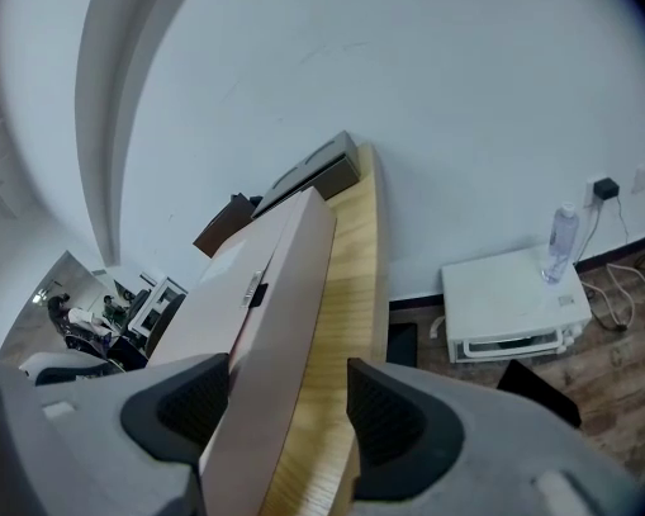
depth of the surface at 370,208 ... 240mm
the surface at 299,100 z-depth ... 371mm
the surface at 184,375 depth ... 51mm
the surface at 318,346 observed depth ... 149mm
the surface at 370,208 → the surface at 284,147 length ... 358mm
